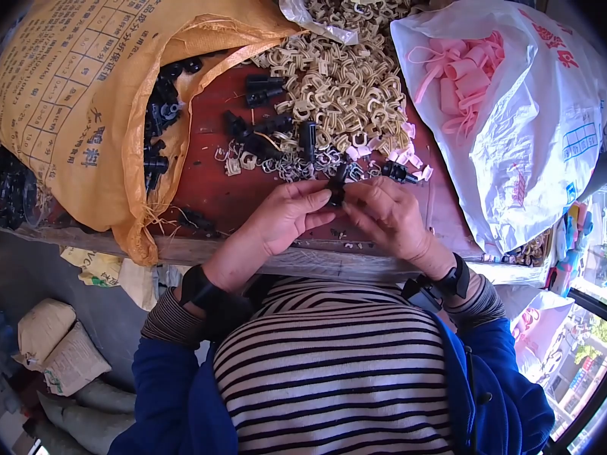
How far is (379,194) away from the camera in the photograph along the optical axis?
21.6 cm

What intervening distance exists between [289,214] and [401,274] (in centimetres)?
20.3

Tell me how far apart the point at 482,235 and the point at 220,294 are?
0.442 meters

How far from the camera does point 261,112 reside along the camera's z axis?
12.14 inches

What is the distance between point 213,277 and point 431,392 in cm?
24.7

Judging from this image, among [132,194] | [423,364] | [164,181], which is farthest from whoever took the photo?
[164,181]

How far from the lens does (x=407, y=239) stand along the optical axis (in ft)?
0.761

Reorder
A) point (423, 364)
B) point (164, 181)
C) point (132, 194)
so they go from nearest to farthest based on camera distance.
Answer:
point (423, 364)
point (132, 194)
point (164, 181)

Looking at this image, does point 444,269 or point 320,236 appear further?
point 320,236

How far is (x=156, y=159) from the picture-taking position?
27.7 cm

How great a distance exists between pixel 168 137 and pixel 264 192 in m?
0.181

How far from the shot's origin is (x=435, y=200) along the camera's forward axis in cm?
33.6

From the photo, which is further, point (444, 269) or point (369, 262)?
point (369, 262)

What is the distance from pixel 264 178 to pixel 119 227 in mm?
244

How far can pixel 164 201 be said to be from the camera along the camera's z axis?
0.304 m

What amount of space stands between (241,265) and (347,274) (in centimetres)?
15.2

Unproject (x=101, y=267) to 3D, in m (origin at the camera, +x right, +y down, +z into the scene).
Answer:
(-1.003, 0.190, 0.826)

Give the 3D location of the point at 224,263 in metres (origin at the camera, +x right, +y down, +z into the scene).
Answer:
(-0.089, 0.041, 0.251)

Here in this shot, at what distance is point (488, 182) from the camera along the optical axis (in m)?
0.300

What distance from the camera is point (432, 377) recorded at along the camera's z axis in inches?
5.30

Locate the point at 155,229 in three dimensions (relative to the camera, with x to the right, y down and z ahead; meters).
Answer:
(-0.220, 0.002, 0.299)

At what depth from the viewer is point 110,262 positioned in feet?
2.764

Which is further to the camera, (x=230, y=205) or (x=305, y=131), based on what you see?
(x=230, y=205)
